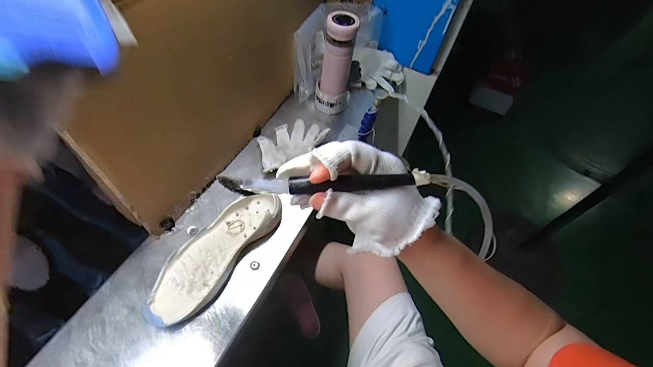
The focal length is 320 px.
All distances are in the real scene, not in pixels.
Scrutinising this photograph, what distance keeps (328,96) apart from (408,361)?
58.7cm

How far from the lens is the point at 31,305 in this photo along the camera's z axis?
0.54m

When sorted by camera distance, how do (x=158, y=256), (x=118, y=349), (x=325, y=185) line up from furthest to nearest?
(x=158, y=256) > (x=118, y=349) > (x=325, y=185)

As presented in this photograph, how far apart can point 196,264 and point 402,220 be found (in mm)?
426

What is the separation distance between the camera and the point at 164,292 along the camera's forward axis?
1.709ft

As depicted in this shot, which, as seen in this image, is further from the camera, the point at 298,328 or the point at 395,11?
the point at 298,328

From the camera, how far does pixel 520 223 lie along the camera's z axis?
1.53 metres

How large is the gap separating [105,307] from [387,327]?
18.43 inches

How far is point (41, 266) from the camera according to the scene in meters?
0.57

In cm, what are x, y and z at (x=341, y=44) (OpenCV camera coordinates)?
(3.2, -30.1, 68.9)

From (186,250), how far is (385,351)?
388 mm

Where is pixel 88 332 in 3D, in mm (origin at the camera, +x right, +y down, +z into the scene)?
(-365, 229, 488)

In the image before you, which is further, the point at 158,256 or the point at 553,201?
the point at 553,201

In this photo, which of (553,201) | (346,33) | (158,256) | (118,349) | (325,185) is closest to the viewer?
(325,185)

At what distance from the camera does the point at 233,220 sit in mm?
602

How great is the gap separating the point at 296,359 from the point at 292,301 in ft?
0.61

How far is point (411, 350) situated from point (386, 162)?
1.359ft

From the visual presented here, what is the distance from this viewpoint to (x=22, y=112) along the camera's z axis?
0.20 m

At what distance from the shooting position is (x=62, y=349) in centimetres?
47.3

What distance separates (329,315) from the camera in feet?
3.98

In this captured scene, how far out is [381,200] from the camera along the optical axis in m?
0.26

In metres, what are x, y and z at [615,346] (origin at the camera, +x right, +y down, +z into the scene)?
(1.556, 0.879, 1.715)

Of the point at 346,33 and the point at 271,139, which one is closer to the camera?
the point at 346,33
